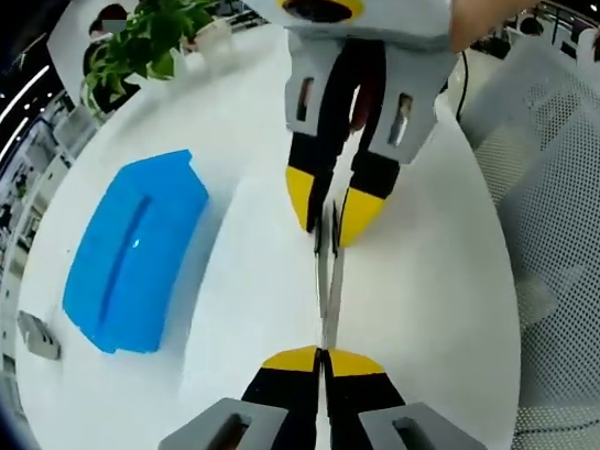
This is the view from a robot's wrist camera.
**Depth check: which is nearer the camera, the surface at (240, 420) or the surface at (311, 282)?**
surface at (240, 420)

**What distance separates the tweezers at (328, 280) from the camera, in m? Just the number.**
0.146

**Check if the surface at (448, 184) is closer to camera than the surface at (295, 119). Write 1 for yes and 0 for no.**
0

